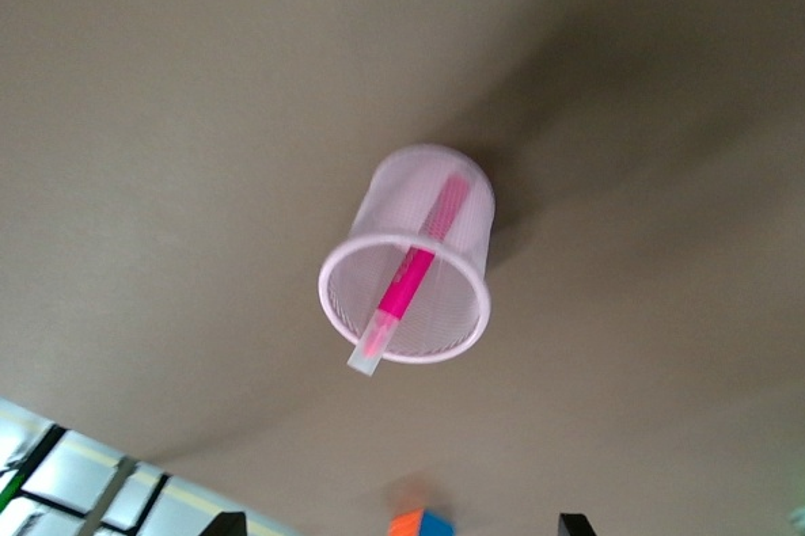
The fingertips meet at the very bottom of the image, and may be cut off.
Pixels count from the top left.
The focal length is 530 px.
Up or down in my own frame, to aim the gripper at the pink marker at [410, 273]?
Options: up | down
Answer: up
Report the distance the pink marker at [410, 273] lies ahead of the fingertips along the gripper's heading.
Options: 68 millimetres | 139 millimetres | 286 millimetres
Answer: 139 millimetres
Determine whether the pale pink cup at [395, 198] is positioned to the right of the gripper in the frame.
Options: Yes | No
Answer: No
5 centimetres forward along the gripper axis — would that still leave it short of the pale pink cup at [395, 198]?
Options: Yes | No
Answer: Yes
